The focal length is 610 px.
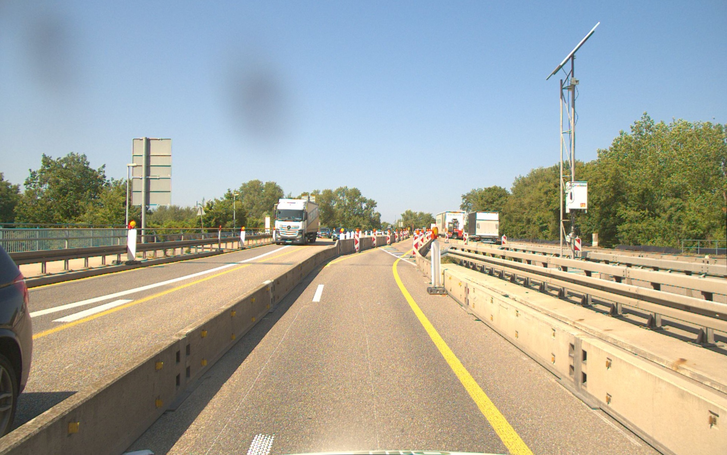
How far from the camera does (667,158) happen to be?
57572 mm

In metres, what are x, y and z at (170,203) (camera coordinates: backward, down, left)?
(-37.04, -1.16, 12.04)

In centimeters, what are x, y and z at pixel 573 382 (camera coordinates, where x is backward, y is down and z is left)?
(-604, 149, -201)

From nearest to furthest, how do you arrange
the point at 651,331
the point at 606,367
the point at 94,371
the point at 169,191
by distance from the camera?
the point at 606,367 → the point at 94,371 → the point at 651,331 → the point at 169,191

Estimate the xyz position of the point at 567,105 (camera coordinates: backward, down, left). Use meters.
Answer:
(-17.09, -3.13, -5.54)

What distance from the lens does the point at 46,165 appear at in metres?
46.0

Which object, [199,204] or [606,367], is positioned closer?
[606,367]

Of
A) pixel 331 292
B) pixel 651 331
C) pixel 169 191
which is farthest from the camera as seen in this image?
pixel 169 191

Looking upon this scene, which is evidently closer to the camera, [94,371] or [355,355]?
[94,371]

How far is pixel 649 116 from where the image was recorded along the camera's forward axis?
58.1 meters

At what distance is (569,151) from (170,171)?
1050 inches

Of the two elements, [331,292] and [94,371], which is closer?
[94,371]

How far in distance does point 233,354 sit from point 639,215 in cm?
5693

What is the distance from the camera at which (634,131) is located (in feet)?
192

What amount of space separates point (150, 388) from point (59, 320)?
3.05 ft

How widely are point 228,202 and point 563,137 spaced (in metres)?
47.8

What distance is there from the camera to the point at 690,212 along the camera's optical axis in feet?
149

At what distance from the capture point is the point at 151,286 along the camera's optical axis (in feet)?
49.8

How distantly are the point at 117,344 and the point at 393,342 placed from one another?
358cm

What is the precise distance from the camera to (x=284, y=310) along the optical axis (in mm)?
11317

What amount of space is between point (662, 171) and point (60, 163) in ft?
171

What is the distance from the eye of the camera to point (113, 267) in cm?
1993

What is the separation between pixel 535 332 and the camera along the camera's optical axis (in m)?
7.41
